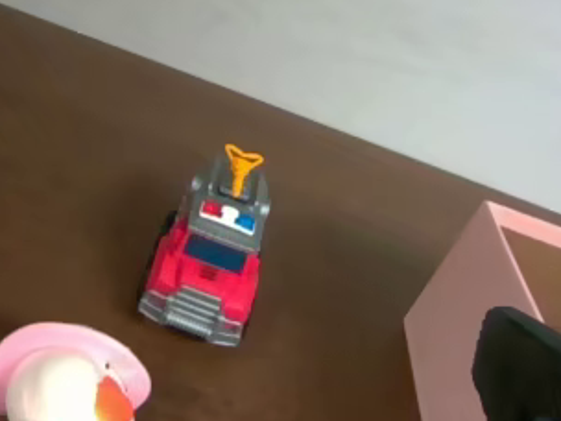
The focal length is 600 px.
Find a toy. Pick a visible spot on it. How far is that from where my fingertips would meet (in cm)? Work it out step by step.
Where the fingertips would meet: at (191, 342), depth ~ 9.5 cm
Toy: at (198, 292), depth ~ 30.8 cm
Forward = object depth - fingertip depth = 30.8 - 9.5 = 21.3 cm
Right of the fingertips ~ 0.2 cm
Down from the fingertips ~ 4.9 cm
Straight-line distance = sqrt(forward**2 + right**2 + down**2) = sqrt(21.3**2 + 0.2**2 + 4.9**2) = 21.9 cm
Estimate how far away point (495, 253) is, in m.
0.327
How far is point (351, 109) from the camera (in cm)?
62.3
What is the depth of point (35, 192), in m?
0.393
